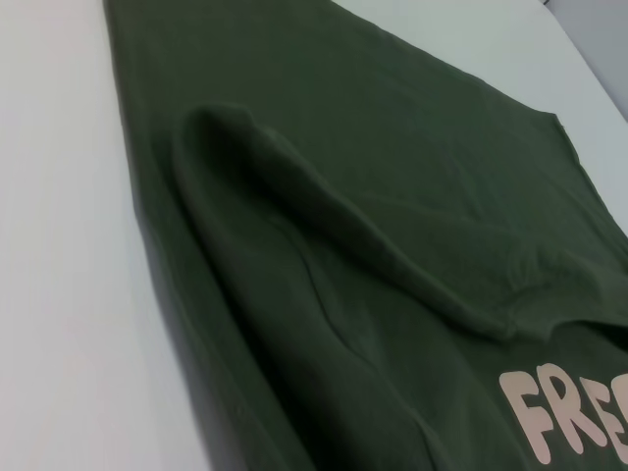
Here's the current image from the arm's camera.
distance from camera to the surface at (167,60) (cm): 28.5
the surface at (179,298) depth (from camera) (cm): 20.6
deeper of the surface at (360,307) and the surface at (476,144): surface at (476,144)
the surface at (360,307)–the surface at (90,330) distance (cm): 11.4
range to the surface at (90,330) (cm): 18.1
